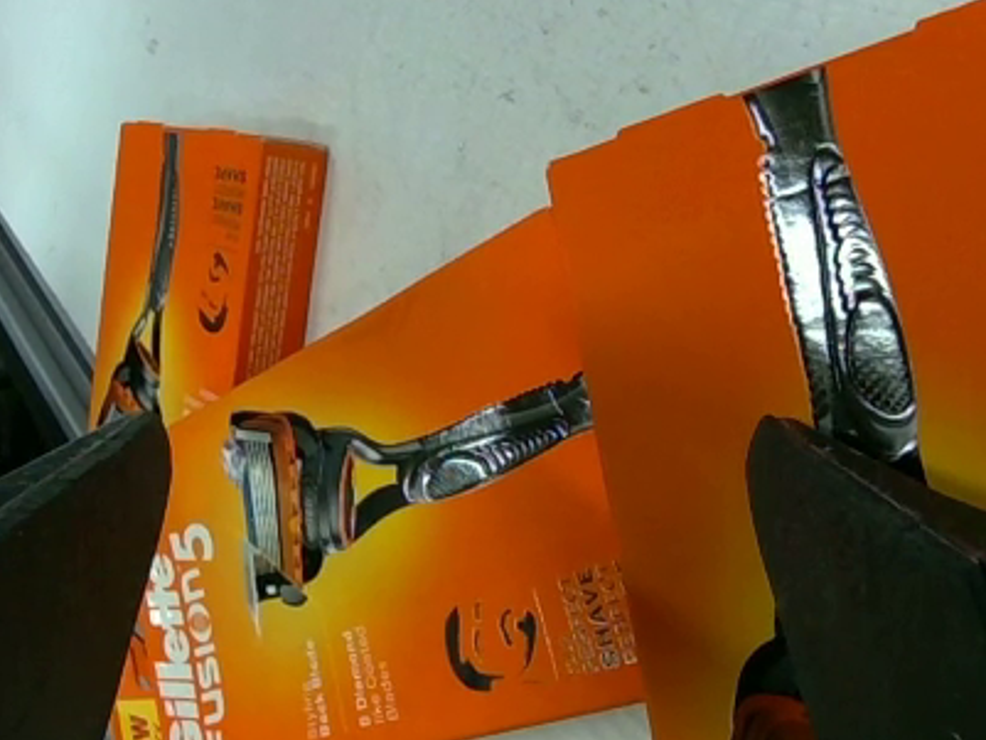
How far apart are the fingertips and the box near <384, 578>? roughly 9.3 cm
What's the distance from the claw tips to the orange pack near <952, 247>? That's about 7.8 cm.
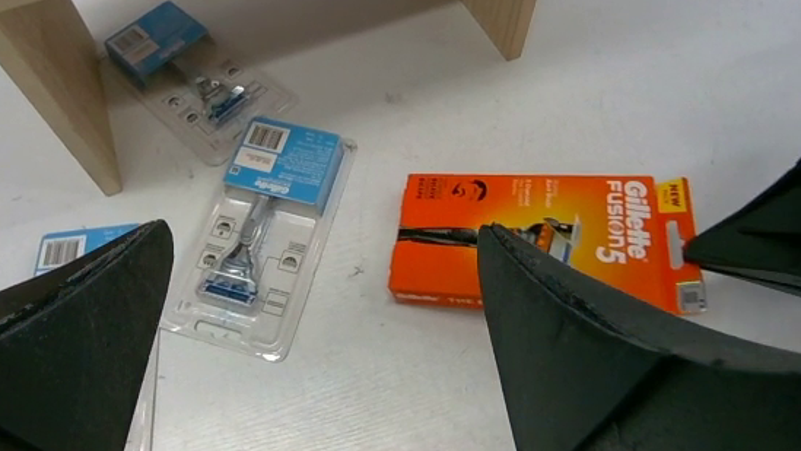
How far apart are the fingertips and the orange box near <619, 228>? roughly 29.5 cm
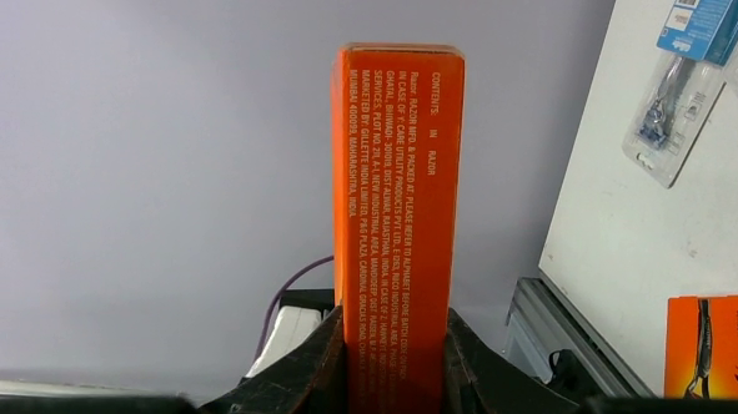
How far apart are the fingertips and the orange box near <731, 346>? roughly 33.5 cm
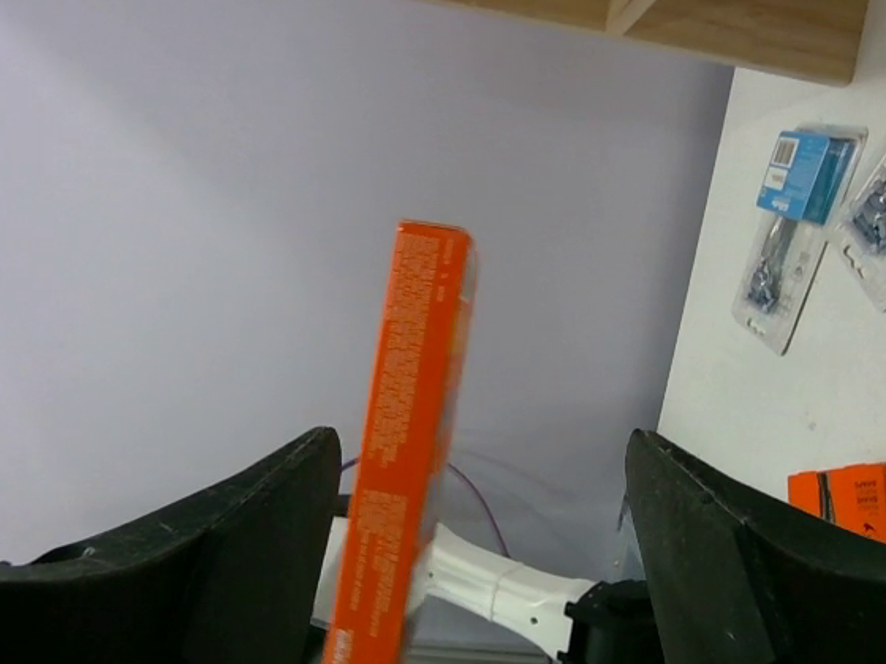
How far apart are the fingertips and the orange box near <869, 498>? roughly 36.8 cm
